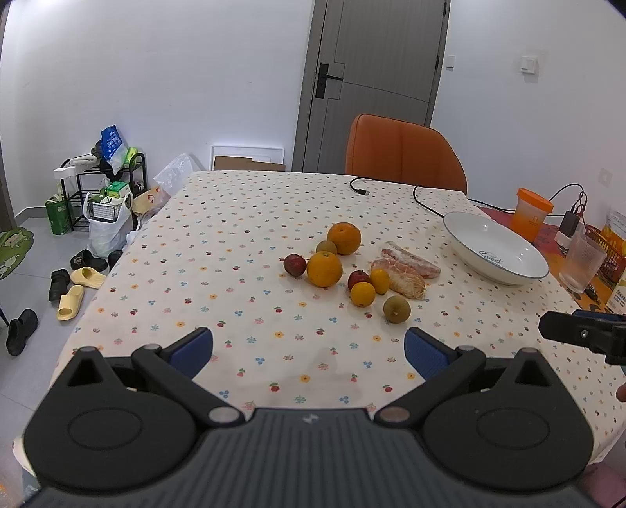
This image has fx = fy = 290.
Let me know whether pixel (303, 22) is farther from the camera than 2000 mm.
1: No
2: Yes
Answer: 1
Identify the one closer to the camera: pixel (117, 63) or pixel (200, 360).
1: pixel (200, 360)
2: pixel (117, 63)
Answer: 1
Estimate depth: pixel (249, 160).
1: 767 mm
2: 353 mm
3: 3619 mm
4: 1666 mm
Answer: 4
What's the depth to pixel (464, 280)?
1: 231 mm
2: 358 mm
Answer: 2
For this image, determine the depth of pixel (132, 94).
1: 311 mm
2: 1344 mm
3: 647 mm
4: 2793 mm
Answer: 2
